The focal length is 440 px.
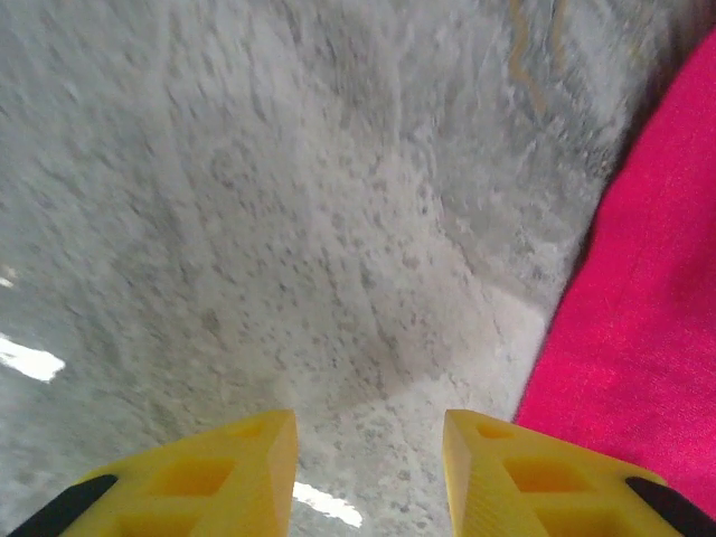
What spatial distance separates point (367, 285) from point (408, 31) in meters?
0.051

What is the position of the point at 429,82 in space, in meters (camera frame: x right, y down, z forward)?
(0.013, -0.038, 0.088)

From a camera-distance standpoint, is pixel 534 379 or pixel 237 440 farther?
pixel 534 379

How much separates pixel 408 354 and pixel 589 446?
0.064m

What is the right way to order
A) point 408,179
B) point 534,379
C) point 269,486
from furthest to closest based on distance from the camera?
point 534,379 > point 408,179 > point 269,486

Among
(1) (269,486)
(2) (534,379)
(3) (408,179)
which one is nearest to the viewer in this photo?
(1) (269,486)

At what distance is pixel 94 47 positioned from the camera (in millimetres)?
70

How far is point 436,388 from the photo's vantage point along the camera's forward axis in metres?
0.106

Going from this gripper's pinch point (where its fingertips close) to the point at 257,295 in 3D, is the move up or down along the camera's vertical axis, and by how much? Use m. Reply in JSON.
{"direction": "up", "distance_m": 0.030}

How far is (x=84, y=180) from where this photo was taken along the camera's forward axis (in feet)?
0.241

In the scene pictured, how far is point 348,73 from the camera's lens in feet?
0.271

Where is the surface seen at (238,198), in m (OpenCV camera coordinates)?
(-0.023, -0.013, 0.082)

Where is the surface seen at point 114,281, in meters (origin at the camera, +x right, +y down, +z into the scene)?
(-0.045, 0.002, 0.079)

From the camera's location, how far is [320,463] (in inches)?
3.97

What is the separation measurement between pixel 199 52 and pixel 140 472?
68 millimetres

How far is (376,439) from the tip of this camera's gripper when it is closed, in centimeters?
1.2

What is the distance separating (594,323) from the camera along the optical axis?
0.372 feet

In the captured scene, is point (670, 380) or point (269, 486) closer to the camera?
point (269, 486)

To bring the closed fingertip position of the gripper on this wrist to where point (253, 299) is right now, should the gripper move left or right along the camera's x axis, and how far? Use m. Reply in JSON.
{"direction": "left", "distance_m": 0.023}

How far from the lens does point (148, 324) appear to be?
8.2 centimetres

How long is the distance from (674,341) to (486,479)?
0.086 meters

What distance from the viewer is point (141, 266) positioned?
3.13 inches

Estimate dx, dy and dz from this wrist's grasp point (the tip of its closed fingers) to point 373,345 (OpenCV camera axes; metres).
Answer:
(0.001, -0.018, 0.005)

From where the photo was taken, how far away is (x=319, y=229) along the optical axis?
88mm

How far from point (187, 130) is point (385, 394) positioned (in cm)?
6.9

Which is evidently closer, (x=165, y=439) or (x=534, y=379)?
(x=165, y=439)

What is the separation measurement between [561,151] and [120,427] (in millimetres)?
111
